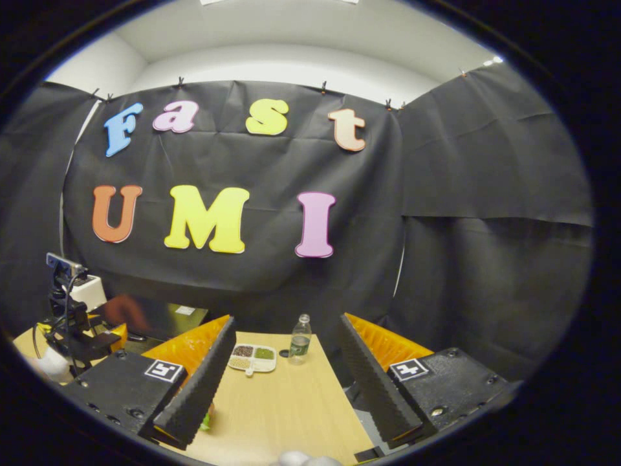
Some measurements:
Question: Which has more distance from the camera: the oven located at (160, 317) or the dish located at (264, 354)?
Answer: dish

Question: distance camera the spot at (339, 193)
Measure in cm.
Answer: 85.9

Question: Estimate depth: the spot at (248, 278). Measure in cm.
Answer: 78.0

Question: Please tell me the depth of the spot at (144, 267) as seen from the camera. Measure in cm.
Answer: 65.2

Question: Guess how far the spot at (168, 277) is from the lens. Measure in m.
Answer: 0.694

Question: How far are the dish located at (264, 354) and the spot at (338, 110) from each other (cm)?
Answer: 127.2

